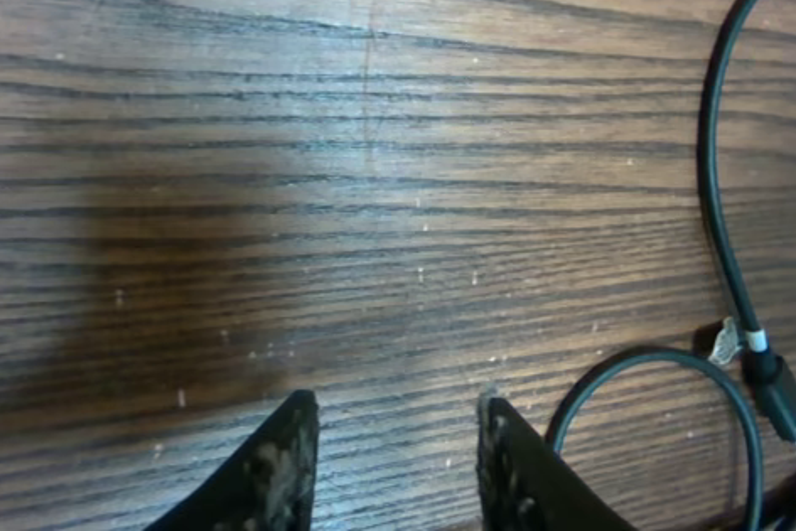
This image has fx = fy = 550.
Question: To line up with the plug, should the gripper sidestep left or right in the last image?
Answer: Right.

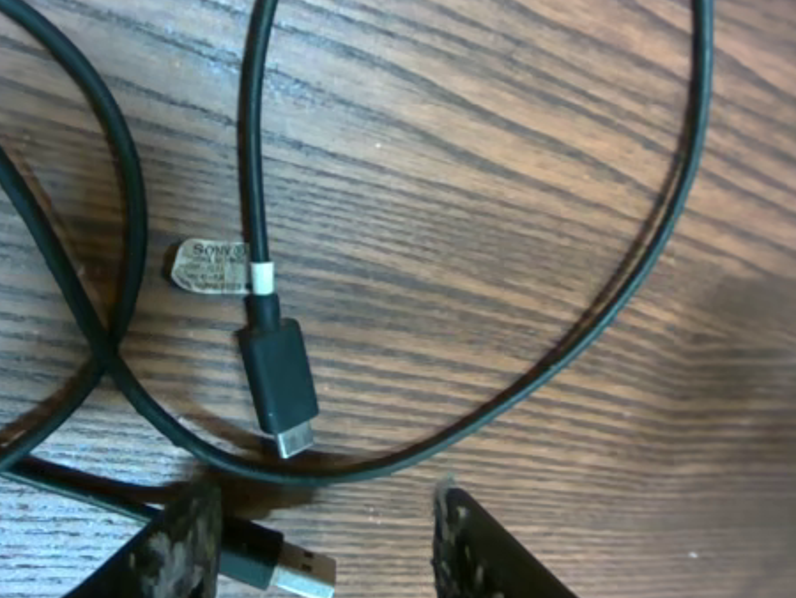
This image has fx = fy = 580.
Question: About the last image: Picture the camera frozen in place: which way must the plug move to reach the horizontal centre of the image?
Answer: Right.

